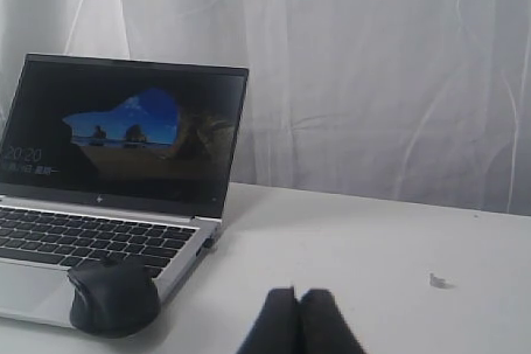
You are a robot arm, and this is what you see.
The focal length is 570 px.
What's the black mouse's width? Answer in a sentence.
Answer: The estimated width of the black mouse is 6.8 cm.
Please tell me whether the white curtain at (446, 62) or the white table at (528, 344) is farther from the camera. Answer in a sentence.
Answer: When the white curtain and the white table are compared by camera distance, the farther is the white curtain.
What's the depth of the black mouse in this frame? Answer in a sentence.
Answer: The distance from the camera to the black mouse comes out to 45.6 cm.
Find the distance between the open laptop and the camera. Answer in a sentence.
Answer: The open laptop sits 68.2 cm from the camera.
